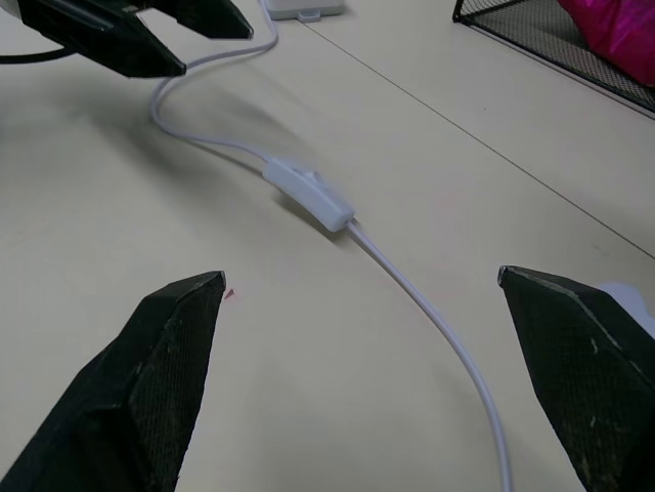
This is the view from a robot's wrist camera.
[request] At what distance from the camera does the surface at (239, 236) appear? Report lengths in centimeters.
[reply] 23.6 cm
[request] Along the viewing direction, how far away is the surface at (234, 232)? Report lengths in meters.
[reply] 0.238 m
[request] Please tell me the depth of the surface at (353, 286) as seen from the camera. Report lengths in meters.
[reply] 0.220 m
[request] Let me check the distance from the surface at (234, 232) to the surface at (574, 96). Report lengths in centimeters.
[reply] 34.3 cm
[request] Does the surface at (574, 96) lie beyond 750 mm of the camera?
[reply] Nope
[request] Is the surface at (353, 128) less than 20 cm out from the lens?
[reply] Nope
